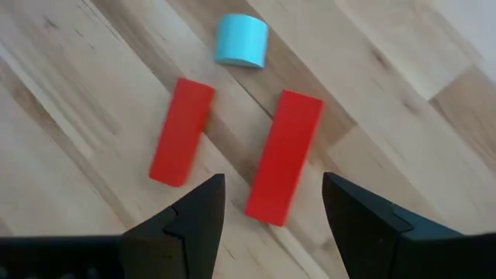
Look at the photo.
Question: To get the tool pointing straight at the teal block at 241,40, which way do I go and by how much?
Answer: left by 0.018 m, up by 0.059 m

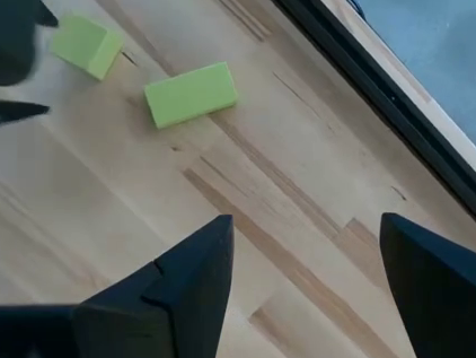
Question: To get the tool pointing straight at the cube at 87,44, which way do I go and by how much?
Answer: left by 0.132 m, up by 0.047 m

